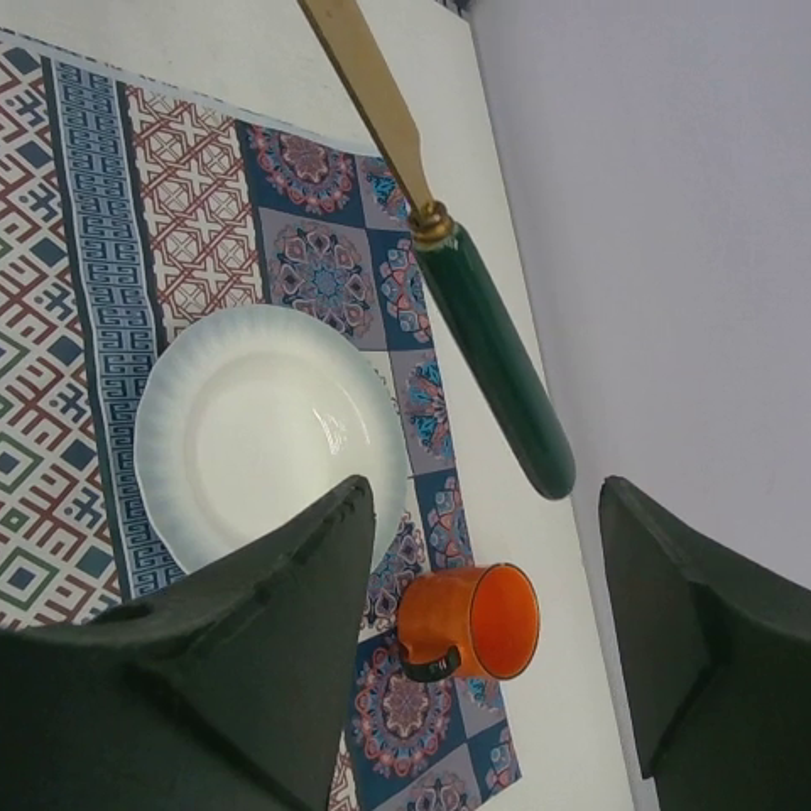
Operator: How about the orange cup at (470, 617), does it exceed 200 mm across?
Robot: No.
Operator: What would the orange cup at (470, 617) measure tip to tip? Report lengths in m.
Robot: 0.115 m.
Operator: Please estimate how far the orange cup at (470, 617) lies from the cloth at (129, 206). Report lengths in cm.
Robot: 36.7 cm.
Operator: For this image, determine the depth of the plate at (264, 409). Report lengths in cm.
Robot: 46.8 cm.
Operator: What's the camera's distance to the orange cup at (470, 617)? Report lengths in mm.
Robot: 483 mm.
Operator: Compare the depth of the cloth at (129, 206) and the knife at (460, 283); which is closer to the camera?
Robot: The knife.
